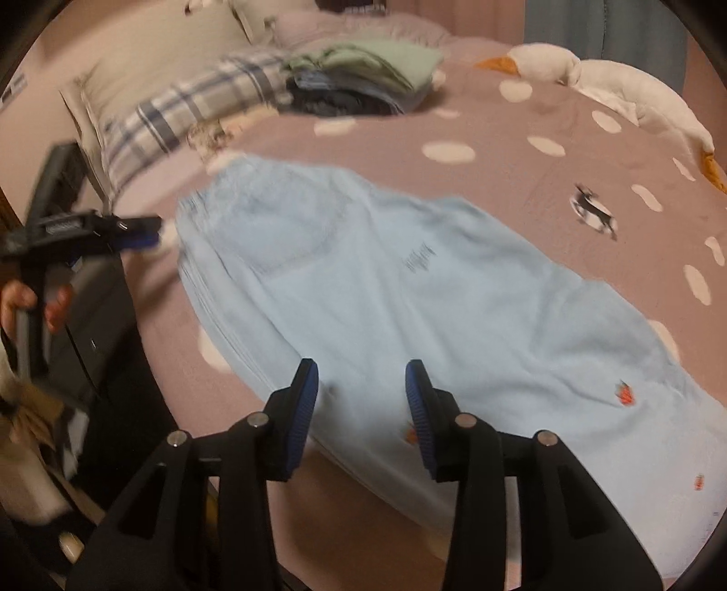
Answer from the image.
Of point (296, 405) and point (241, 450), the more remote from the camera is point (296, 405).
Point (179, 314) appears at a camera distance of 19.8 cm.
The range offset of point (341, 333) beyond point (346, 458) is 4.0 cm.
The camera is separated from point (523, 406) by 12.7 cm.
The depth of point (519, 354) is 14.4 cm.
The vector from point (523, 406) to point (519, 354) has a length of 3.1 cm.
